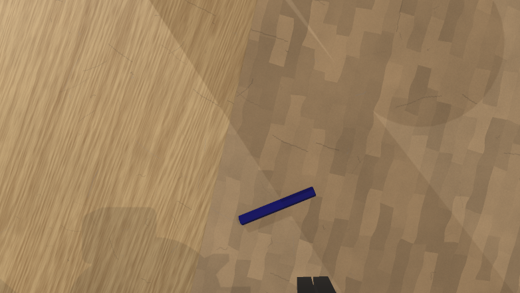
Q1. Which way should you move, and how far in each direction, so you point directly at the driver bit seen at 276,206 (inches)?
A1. left 0.5 inches, up 0.1 inches

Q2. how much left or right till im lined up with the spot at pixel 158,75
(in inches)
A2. left 3.6 inches

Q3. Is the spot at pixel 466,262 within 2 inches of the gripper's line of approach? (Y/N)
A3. N

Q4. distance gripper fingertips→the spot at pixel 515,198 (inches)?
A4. about 7.7 inches

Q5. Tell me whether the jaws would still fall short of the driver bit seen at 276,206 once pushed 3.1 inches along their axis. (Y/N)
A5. Y

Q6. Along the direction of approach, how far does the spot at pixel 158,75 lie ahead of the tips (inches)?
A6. about 5.0 inches

